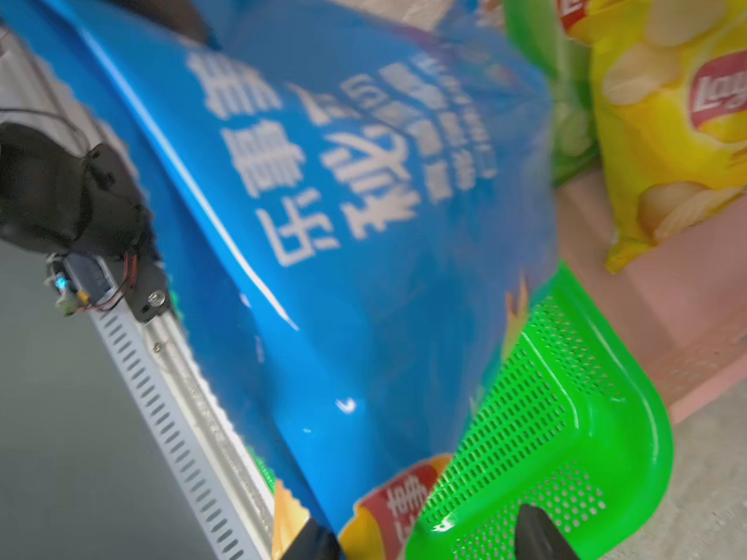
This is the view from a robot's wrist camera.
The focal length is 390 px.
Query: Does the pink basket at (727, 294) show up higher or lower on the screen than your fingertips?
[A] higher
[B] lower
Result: A
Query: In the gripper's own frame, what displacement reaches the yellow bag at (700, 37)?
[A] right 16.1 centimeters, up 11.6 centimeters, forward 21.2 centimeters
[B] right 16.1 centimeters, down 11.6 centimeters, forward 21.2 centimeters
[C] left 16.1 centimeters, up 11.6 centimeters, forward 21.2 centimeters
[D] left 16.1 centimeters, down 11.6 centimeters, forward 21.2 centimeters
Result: A
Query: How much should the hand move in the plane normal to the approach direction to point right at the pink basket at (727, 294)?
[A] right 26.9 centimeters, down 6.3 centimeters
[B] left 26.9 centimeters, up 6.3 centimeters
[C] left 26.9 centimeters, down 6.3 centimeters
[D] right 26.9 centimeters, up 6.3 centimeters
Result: A
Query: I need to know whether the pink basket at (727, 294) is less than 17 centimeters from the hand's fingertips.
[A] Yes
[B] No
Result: B
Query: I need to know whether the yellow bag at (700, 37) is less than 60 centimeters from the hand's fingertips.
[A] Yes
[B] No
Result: A
